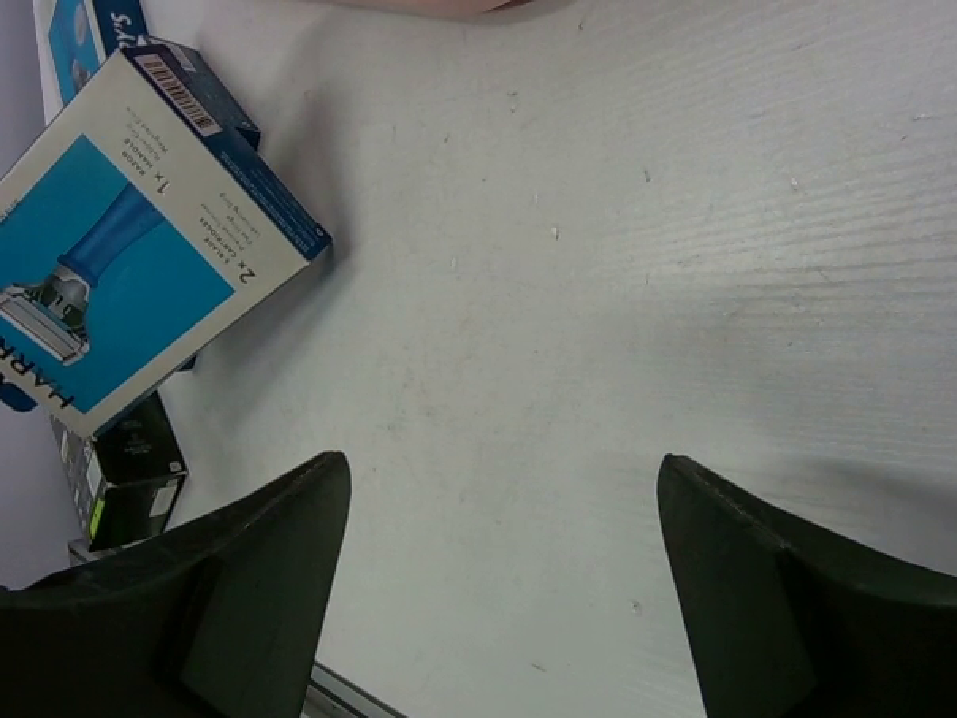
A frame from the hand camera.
(1) Is the blue-and-white pack @ [149, 225] left or right of the robot hand?
Solution: left
(2) What is the depth gap between the gripper fingertips and the blue-and-white pack @ [149, 225], along the approach direction only?
Solution: 154 mm
